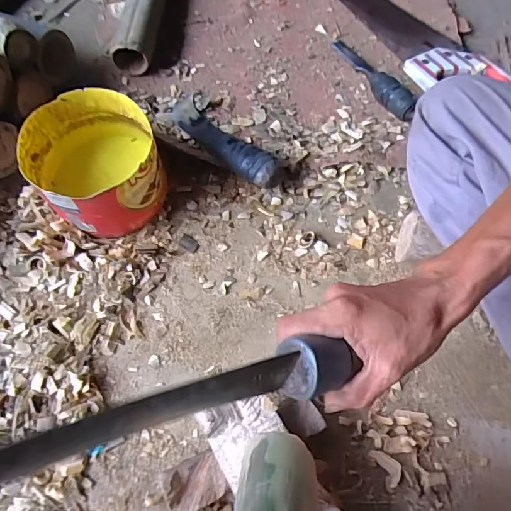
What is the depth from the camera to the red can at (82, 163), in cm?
52.4
